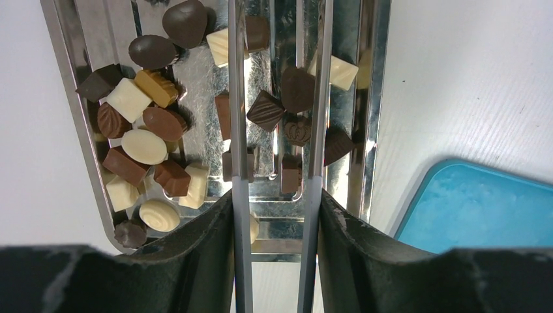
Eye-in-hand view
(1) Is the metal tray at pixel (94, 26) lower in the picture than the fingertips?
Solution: No.
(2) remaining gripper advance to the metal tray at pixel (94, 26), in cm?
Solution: 14 centimeters.
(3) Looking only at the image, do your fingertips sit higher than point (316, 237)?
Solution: Yes.
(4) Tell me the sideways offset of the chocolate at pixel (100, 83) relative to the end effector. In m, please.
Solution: Left: 0.13 meters.
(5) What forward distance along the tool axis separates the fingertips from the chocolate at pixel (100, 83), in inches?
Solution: 4 inches.
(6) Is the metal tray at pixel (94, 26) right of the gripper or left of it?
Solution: Left.
